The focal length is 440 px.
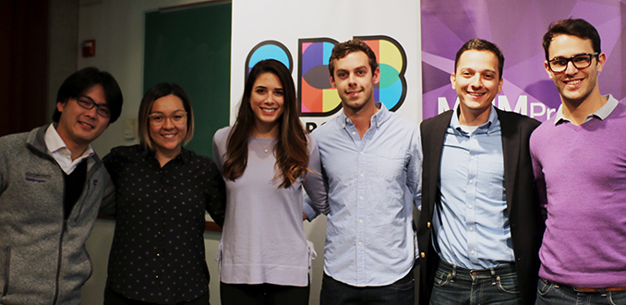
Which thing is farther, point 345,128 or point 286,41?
point 286,41

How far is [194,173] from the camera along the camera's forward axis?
1872 mm

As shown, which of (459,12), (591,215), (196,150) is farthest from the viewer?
(196,150)

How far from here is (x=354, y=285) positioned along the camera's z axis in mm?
1841

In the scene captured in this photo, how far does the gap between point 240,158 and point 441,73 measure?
3.91 ft

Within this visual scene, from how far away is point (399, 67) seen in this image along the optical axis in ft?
7.92

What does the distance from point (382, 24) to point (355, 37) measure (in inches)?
6.4

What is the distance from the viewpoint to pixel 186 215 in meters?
1.79

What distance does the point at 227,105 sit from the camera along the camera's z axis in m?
3.39

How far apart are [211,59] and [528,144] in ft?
7.99

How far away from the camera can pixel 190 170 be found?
6.13 ft

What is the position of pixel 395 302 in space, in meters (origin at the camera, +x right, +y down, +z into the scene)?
(0.34, 0.62, 1.81)

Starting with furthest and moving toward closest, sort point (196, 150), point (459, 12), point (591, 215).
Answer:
point (196, 150), point (459, 12), point (591, 215)

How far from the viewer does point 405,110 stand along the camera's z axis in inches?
94.3

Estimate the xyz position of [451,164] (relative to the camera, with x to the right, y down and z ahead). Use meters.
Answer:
(0.57, 0.05, 1.81)

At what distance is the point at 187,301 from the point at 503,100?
5.78ft

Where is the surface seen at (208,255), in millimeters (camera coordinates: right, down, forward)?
(-788, 776, 3333)

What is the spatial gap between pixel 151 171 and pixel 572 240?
1.63 meters

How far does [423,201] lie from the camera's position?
1.86m

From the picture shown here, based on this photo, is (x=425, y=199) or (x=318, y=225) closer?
(x=425, y=199)

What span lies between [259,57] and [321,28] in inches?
16.1

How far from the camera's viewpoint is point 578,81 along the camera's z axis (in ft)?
5.34

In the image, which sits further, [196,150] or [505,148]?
[196,150]
